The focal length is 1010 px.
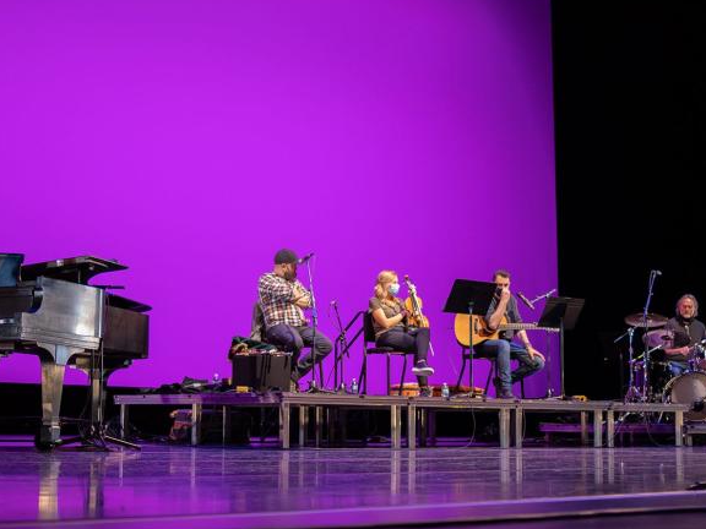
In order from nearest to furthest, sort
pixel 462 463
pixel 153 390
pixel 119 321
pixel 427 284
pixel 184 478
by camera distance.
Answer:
pixel 184 478 < pixel 462 463 < pixel 119 321 < pixel 153 390 < pixel 427 284

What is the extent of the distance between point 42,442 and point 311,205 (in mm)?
4016

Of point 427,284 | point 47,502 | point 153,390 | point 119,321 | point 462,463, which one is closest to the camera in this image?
point 47,502

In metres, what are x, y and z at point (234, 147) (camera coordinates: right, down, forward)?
(-0.88, -0.87, 7.43)

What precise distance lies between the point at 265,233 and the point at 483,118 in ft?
8.99

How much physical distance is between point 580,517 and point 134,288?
547 cm

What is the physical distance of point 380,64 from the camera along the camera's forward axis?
851 cm

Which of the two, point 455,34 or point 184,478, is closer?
point 184,478

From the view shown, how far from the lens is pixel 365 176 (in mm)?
8273

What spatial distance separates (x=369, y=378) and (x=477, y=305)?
6.59 ft

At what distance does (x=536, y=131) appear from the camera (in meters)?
9.69

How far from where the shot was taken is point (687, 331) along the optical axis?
26.9 ft

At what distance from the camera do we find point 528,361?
7.65m

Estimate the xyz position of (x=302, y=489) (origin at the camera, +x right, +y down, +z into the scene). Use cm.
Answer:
(-10, 43, 190)

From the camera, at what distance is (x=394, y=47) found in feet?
28.3

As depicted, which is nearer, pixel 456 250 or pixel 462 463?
pixel 462 463

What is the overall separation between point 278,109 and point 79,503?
21.2 feet

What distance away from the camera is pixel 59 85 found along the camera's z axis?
6649 millimetres

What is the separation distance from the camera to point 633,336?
8.52 metres

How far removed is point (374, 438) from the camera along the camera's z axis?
7355 mm

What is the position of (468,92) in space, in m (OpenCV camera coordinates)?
(1.04, -1.55, 9.13)

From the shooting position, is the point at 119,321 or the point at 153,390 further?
the point at 153,390

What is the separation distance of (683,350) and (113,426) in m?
4.44
